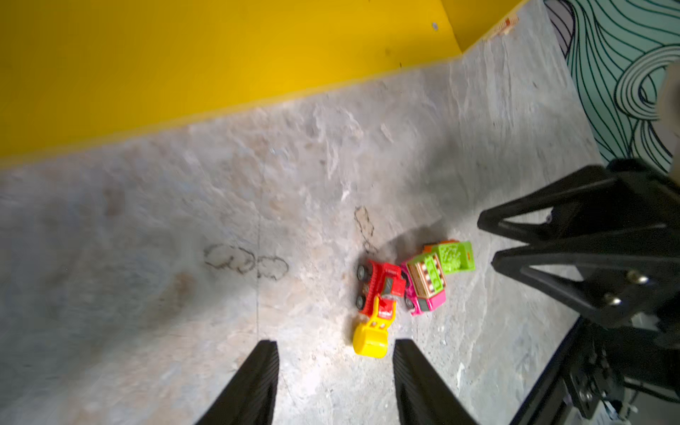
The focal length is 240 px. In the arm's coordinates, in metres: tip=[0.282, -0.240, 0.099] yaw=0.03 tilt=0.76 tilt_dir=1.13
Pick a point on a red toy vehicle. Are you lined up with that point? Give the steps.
Red toy vehicle: at (383, 278)
Spot straight below the gripper: (286, 312)
Offset right in the image ≈ 0.070 m
Offset up in the image ≈ 0.023 m
Image right, in the arm's axes = (cos(yaw), sin(yaw)) = (cos(0.03), sin(0.03)) = (1.000, 0.030)
Image up, in the arm's axes = (-sin(yaw), cos(yaw)) = (-0.030, 1.000)
Move = offset right * image right + offset up * image up = 0.070 * (1.000, 0.030) + 0.023 * (-0.030, 1.000) = (0.069, 0.025) m
Target = tip + move = (0.282, -0.240) + (0.069, 0.025) = (0.351, -0.215) m
Distance to move = sqrt(0.069^2 + 0.025^2) = 0.073 m
Lined up (within 0.02 m)? 0.073 >= 0.02, so no
